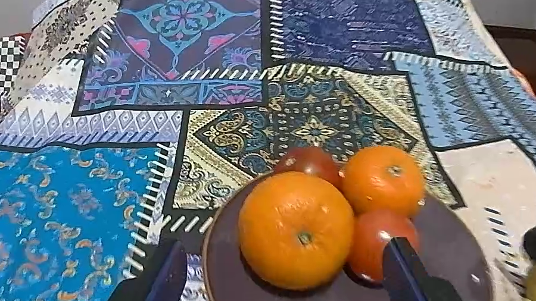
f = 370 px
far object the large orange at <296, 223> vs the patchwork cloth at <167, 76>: The patchwork cloth
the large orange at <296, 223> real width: 6.5 cm
